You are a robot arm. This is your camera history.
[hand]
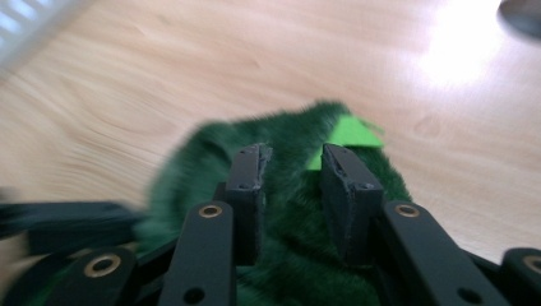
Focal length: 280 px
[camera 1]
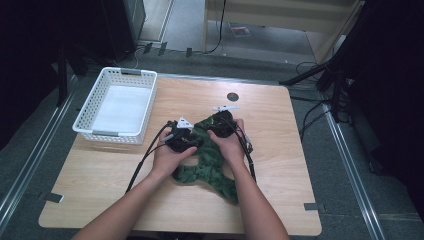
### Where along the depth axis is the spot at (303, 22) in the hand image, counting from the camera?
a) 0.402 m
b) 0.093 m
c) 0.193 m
c) 0.193 m

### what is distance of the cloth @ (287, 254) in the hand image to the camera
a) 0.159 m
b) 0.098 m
b) 0.098 m

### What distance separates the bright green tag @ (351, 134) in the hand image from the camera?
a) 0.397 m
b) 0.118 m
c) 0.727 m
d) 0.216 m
b) 0.118 m

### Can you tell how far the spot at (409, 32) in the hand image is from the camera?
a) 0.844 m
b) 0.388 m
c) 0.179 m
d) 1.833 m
c) 0.179 m

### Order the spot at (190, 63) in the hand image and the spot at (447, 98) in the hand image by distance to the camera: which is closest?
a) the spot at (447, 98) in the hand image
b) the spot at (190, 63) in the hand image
a) the spot at (447, 98) in the hand image

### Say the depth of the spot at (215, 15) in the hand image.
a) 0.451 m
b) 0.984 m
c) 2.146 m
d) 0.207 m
d) 0.207 m

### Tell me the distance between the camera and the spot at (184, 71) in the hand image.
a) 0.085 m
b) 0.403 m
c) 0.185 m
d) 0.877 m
c) 0.185 m

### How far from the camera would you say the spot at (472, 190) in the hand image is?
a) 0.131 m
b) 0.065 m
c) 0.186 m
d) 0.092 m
a) 0.131 m

